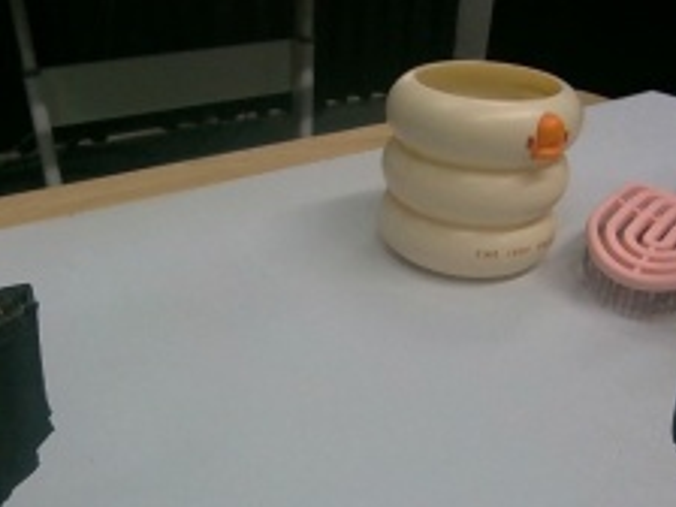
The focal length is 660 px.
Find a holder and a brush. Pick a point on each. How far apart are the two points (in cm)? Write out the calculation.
Holder: at (478, 167), depth ≈ 32.9 cm
Brush: at (665, 236), depth ≈ 35.2 cm
Offset across the image ≈ 11.3 cm
Depth offset = 35.2 - 32.9 = 2.3 cm
Total distance = sqrt(offset across the image^2 + depth offset^2) = sqrt(11.3^2 + 2.3^2) = 11.5 cm
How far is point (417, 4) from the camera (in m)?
2.419
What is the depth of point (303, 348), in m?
0.312
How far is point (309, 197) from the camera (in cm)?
45.5
